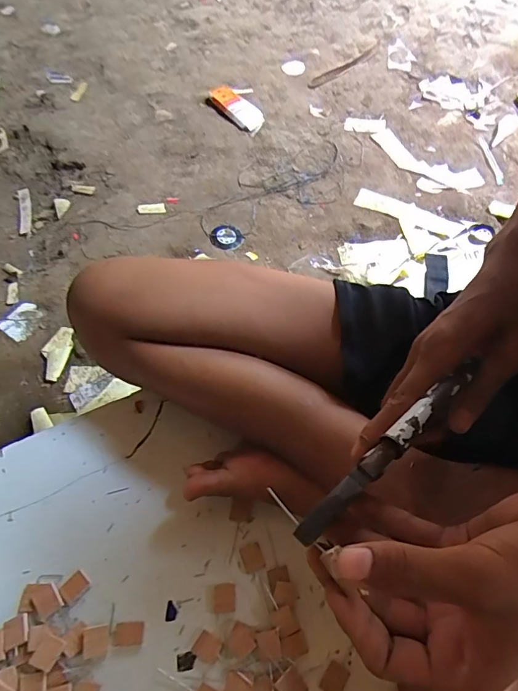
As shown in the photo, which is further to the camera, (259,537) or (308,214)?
(308,214)

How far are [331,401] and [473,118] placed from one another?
0.802m

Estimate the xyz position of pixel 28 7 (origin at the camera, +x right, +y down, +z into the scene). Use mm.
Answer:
(-540, -805, 1272)

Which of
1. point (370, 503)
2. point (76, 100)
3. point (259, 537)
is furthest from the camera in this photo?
point (76, 100)

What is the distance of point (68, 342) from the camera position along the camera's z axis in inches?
27.83

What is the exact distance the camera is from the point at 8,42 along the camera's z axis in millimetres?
1177

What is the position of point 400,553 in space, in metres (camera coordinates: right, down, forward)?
(0.063, 0.093, 0.186)

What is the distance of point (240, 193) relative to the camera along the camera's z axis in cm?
83.9

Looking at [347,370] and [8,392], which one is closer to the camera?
[347,370]

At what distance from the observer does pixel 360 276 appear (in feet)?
2.395

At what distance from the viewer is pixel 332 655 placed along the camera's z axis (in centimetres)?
37.4

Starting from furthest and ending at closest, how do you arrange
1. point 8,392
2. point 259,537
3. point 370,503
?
point 8,392, point 259,537, point 370,503

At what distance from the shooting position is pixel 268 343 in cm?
43.5

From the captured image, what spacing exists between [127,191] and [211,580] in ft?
2.319

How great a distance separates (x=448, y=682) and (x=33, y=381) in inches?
25.99

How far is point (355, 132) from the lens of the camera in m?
0.924

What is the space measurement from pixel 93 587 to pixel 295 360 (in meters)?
0.285

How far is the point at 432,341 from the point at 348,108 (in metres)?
0.846

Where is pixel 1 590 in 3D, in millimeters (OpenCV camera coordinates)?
(-235, 229, 434)

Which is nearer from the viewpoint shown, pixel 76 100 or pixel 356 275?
pixel 356 275

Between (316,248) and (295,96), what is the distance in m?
0.402

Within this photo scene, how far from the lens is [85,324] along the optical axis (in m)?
0.475

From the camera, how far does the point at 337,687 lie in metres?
0.360
